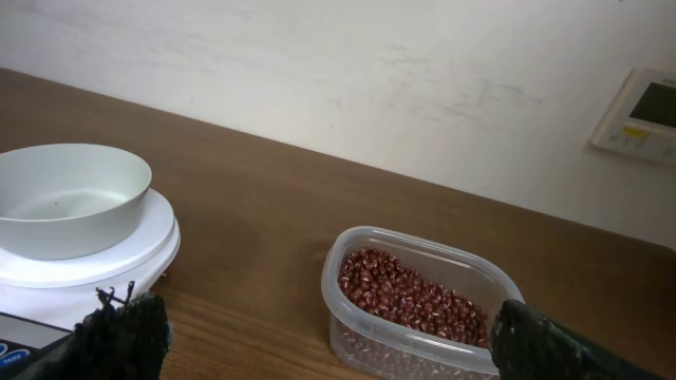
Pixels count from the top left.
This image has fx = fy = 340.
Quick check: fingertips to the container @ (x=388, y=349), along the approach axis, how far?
0.101 m
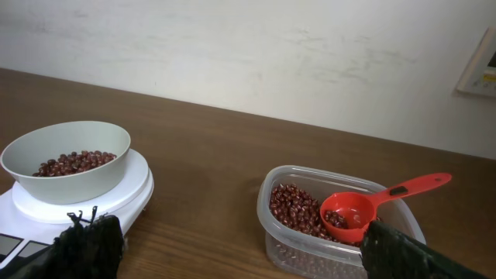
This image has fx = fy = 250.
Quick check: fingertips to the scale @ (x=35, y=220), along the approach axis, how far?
0.123 m
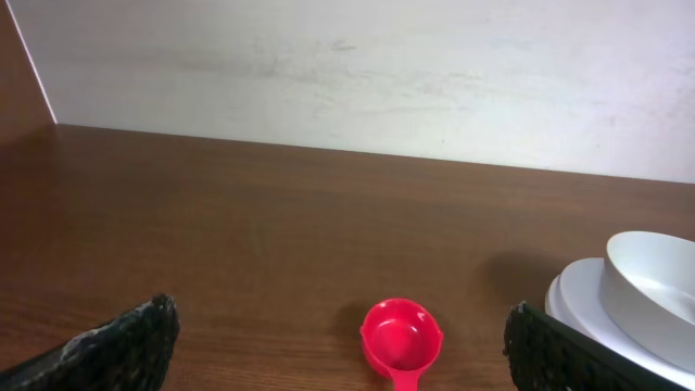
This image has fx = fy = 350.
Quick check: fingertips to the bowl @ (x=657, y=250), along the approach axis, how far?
0.182 m
